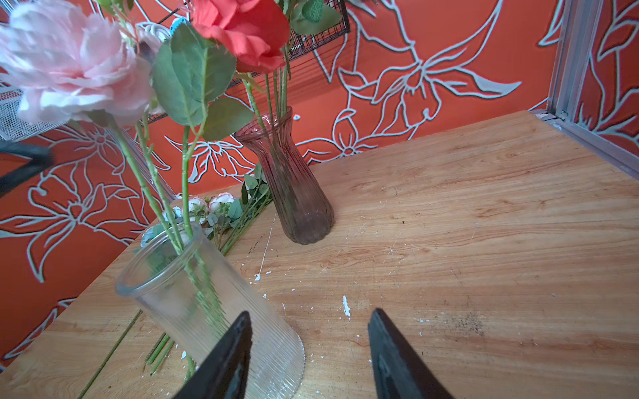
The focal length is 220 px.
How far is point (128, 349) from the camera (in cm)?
38.5
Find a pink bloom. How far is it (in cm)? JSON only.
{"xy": [67, 59], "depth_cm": 12.1}
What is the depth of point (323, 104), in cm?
59.9
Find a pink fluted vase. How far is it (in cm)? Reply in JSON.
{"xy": [303, 205], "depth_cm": 38.7}
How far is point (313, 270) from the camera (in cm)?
36.8
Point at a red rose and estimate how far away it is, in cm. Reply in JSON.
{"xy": [247, 25], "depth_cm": 18.6}
